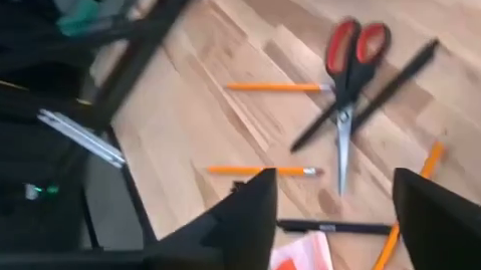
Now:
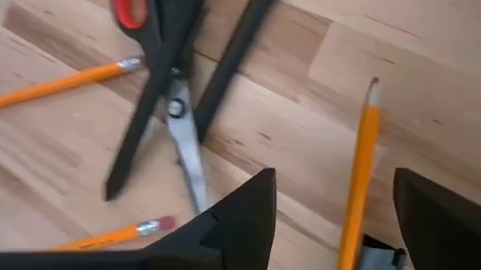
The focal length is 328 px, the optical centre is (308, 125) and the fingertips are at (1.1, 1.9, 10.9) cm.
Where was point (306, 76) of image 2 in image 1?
[414, 120]
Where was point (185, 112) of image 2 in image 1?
[347, 120]
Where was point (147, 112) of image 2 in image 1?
[326, 115]
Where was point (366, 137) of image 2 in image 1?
[432, 157]
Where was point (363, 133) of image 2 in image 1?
[431, 155]
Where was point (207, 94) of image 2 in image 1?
[361, 115]
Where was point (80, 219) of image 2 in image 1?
[273, 158]
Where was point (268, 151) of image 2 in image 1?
[383, 151]
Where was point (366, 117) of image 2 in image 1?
[434, 147]
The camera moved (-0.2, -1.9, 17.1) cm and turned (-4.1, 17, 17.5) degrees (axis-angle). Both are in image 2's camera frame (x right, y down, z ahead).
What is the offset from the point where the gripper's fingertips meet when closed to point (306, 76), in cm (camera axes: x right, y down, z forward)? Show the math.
Same point in image 1: (414, 120)
Lens distortion: small
Without the rotation = (414, 120) rotated by (4.1, -17, -17.5) degrees = (305, 81)
Parallax in y = 81 - 76 = 5 px, too small to triangulate
Depth by eye ~ 16.3 cm
Right of the camera = (x - centre x) * depth / focal length = (306 - 308) * 16.3 / 328 = -0.1 cm
Down from the camera = (y - centre y) * depth / focal length = (76 - 125) * 16.3 / 328 = -2.4 cm
Offset = (right, down, depth) - fingertips = (-0.1, -2.4, 16.3) - (1.1, 1.9, 10.9) = (-1.2, -4.3, 5.4) cm
Would the fingertips close on that exact spot? no
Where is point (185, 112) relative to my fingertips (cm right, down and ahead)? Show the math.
Same point in image 1: (347, 120)
Lens distortion: small
Without the rotation = (347, 120) rotated by (4.1, -17, -17.5) degrees = (243, 100)
Parallax in x = 243 - 185 = 58 px
Pixels from centre = 243 - 308 = -65 px
Depth = (focal length * move right - pixels from centre * move ahead) / parallax = (328 * (-0.2) - (-65) * 17.1) / 58 = (-65.6 - (-1111.5)) / 58 = 1045.9 / 58 = 18.0 cm
Right of the camera = (x - centre x) * depth / focal length = (185 - 308) * 18.0 / 328 = -6.8 cm
Down from the camera = (y - centre y) * depth / focal length = (112 - 125) * 18.0 / 328 = -0.7 cm
Offset = (right, down, depth) - fingertips = (-6.8, -0.7, 18.0) - (1.1, 1.9, 10.9) = (-7.9, -2.6, 7.1) cm
Would the fingertips close on that exact spot? no
